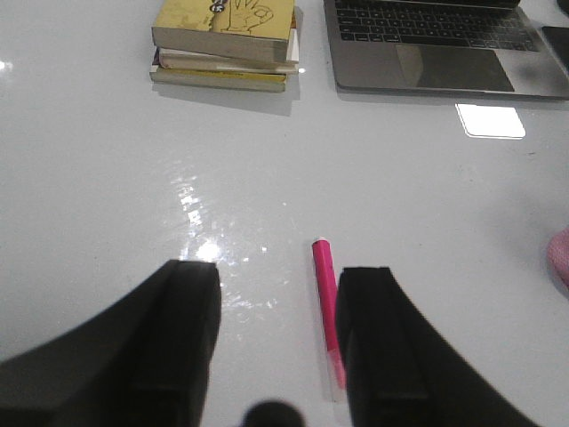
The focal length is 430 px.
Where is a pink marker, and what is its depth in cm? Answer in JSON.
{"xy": [321, 246], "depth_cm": 37.3}
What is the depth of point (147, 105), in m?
0.476
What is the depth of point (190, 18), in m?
0.472
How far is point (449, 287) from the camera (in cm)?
37.7
